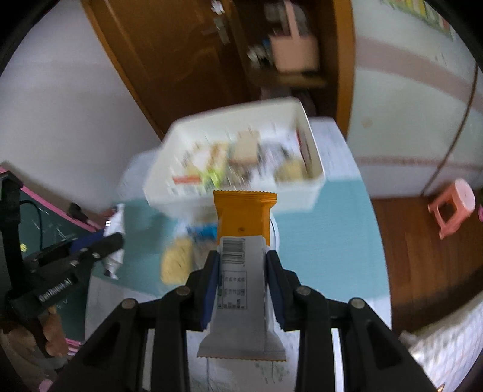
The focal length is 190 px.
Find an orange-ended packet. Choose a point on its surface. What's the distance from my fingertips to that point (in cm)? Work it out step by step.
Where the fingertips would meet: at (243, 258), depth ≈ 12.9 cm
Orange-ended packet: at (244, 211), depth ≈ 14.0 cm
Ahead = object depth − fingertip depth = 14.0 − 12.9 = 1.1 cm
Right of the fingertips ≈ 0.1 cm
Down from the fingertips ≈ -3.4 cm
Distance = √(ahead² + right² + down²) = √(1.1² + 0.1² + (-3.4)²) = 3.6 cm
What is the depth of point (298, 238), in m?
0.294
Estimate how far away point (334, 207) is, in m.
0.304
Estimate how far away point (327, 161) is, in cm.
35.6
